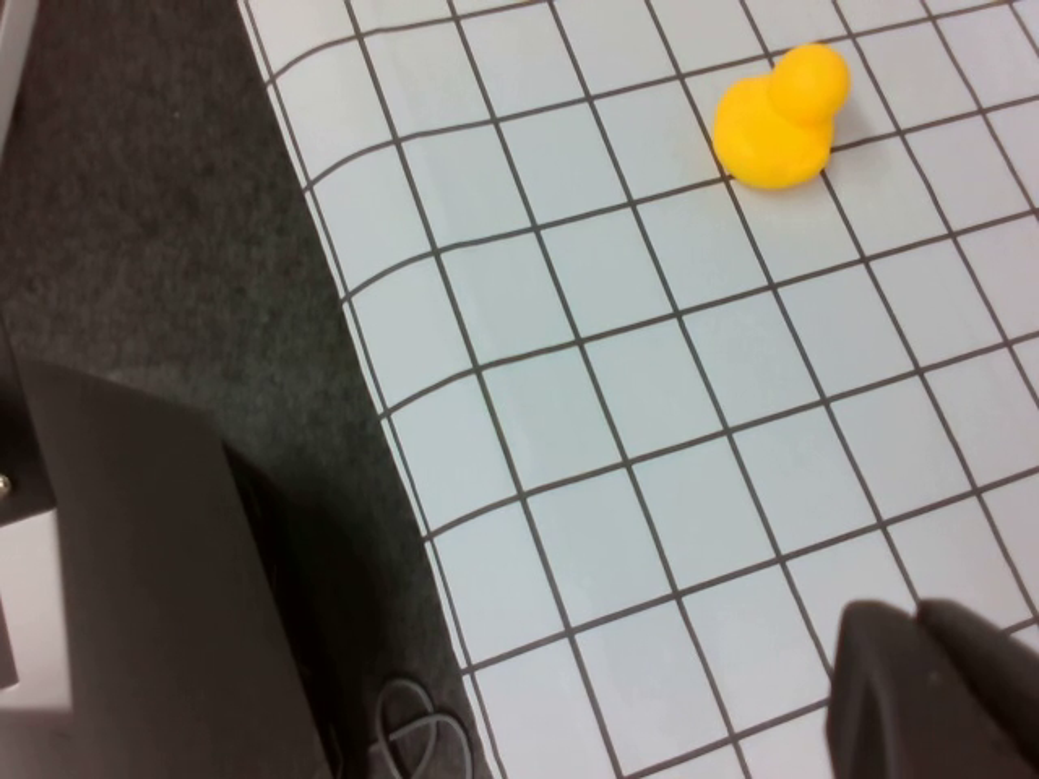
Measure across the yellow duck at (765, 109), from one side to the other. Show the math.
True span ≈ 4.4 cm
Opposite edges: (723, 97), (833, 129)
Apparent span = sqrt((833 - 723)^2 + (129 - 97)^2) = 115 px
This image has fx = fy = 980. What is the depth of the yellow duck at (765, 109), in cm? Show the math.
Distance from the camera = focal length * true span / apparent span = 980 * 4.4 / 115 = 37.5 cm
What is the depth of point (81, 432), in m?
0.728
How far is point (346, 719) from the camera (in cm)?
110.9
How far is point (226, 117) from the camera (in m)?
1.292
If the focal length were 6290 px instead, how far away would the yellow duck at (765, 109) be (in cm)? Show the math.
Distance from the camera = focal length * true span / apparent span = 6290 * 4.4 / 115 = 240.7 cm
